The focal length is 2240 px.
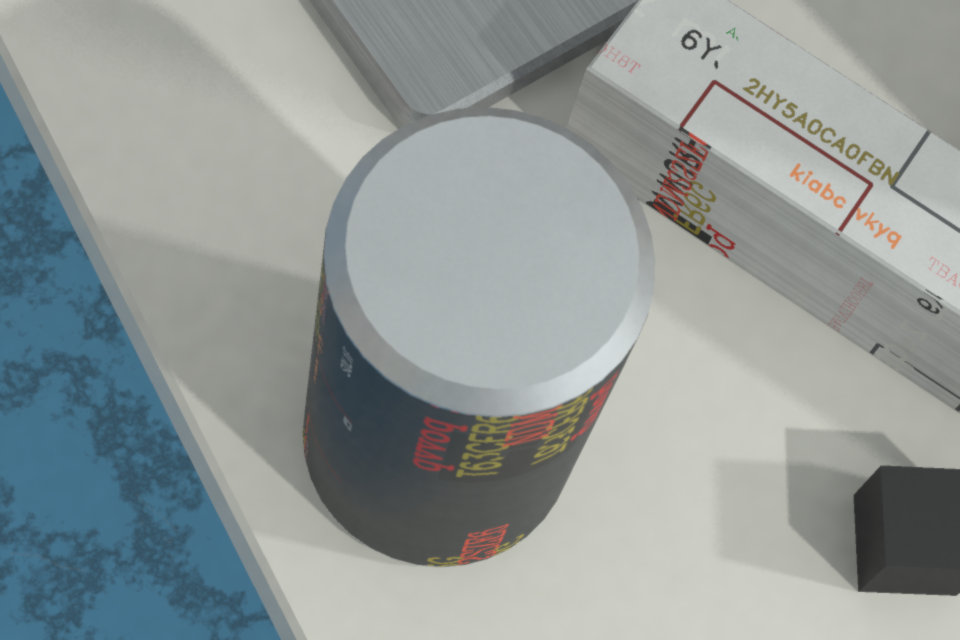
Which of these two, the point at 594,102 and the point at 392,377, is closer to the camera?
the point at 392,377

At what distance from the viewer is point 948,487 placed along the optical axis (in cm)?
53.6

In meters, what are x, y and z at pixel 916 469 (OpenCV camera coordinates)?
(0.105, 0.036, 0.537)

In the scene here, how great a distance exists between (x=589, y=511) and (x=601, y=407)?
0.273 ft

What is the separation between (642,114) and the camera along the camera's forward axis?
54.5cm

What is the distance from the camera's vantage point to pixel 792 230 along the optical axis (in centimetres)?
54.7

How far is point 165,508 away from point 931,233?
0.726 meters

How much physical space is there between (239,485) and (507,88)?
126mm

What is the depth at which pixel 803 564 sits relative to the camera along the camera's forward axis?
0.552 metres

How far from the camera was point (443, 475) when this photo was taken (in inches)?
18.46

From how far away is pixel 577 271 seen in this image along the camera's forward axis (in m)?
0.440

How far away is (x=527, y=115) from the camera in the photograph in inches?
17.89

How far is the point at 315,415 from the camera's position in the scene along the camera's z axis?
1.649 feet

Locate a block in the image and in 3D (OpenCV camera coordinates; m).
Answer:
(908, 531), at (0.102, 0.050, 0.531)

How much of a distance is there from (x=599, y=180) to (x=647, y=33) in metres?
0.111

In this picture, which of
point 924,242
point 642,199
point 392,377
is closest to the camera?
point 392,377

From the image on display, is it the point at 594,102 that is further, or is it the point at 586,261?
the point at 594,102

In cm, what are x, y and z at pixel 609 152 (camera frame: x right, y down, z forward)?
(3.3, -4.3, 57.1)
